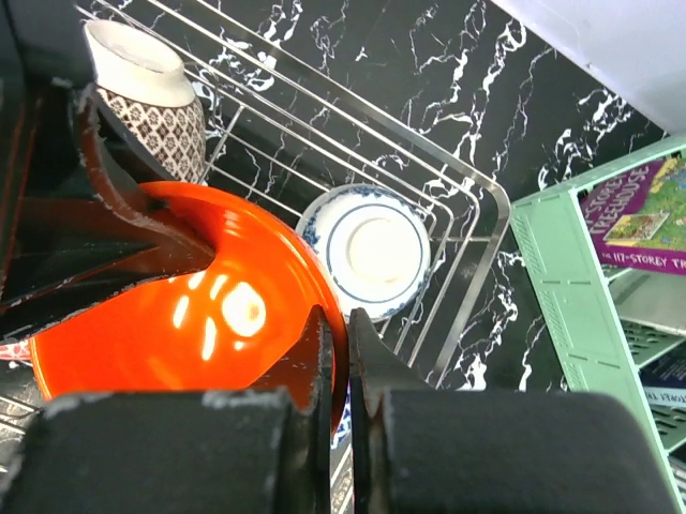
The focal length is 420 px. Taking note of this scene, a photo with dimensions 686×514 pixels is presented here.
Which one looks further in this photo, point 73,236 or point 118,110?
point 118,110

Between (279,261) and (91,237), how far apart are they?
0.06 metres

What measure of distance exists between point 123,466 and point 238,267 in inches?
5.50

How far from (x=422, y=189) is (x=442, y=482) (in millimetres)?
391

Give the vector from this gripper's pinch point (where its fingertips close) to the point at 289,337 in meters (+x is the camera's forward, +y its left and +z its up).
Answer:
(0.016, 0.021, -0.011)

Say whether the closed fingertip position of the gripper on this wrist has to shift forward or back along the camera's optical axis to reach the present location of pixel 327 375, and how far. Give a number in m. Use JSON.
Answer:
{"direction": "back", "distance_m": 0.062}

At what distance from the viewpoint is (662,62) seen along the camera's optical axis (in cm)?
41.6

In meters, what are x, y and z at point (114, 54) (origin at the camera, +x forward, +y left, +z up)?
(0.222, 0.125, 0.111)

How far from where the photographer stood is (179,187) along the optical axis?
126mm

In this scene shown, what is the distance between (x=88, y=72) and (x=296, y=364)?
6.6 centimetres

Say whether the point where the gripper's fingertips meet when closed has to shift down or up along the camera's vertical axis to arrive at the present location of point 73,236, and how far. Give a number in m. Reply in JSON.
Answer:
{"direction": "up", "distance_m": 0.026}

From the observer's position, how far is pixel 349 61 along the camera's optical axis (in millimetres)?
391

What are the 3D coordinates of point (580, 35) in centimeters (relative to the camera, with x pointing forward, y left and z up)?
(42.9, -24.1, 23.4)

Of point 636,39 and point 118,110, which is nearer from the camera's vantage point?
point 118,110

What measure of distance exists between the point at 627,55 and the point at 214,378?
1.636ft

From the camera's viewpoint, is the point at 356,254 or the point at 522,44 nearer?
the point at 356,254

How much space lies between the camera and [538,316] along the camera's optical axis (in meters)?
0.43

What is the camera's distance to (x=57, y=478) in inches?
1.18

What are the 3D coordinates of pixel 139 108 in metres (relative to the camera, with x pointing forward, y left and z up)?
(0.229, 0.114, 0.084)

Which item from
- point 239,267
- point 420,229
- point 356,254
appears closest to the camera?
point 239,267

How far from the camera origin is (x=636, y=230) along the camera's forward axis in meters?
0.35

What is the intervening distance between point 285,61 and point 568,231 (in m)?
0.29

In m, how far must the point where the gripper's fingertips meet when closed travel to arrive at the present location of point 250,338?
0.05

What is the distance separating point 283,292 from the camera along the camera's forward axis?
0.529ft

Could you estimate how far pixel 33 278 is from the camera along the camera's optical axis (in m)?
0.11

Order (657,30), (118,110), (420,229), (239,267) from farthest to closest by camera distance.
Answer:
(657,30) → (420,229) → (118,110) → (239,267)

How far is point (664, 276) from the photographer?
41.5 centimetres
